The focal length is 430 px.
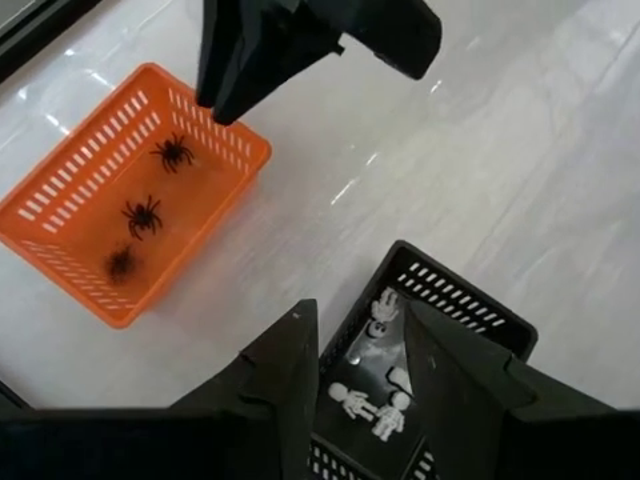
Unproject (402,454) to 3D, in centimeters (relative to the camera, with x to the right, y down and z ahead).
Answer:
(5.6, 14.8, 29.4)

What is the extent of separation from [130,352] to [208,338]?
55 millimetres

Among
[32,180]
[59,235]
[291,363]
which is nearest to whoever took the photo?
[291,363]

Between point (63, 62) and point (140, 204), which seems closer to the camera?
point (140, 204)

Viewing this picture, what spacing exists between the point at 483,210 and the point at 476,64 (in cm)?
14.0

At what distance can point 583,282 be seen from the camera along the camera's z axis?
1.134 ft

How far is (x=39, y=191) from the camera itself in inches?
11.02

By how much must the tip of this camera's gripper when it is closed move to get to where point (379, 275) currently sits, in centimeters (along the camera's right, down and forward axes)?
(2.7, 0.2, 16.6)

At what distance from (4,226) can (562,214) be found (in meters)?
0.411

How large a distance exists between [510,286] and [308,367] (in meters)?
0.302

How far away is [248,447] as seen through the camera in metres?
0.043

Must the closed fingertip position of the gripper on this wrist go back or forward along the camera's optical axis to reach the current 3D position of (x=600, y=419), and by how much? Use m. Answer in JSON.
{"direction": "back", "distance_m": 0.068}

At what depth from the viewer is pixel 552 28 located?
1.342 feet

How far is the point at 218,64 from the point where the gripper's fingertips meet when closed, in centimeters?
19.2

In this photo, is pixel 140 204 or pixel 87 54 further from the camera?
pixel 87 54

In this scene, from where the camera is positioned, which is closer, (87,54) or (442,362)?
(442,362)

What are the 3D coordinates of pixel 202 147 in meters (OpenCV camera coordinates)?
(-0.092, -0.073, 0.339)

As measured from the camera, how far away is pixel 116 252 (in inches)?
12.44

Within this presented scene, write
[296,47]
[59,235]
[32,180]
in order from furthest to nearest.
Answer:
[59,235], [32,180], [296,47]

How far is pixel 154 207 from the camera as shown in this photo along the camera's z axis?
12.87 inches

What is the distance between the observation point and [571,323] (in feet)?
1.102

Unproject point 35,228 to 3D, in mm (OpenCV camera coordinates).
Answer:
(-193, -8, 293)

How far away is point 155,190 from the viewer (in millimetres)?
330

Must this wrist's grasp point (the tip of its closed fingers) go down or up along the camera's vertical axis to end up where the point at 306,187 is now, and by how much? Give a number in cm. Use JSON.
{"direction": "up", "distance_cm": 6.2}

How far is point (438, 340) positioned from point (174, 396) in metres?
0.266

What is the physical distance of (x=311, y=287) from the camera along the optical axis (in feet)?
1.072

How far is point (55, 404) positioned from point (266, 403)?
0.304 metres
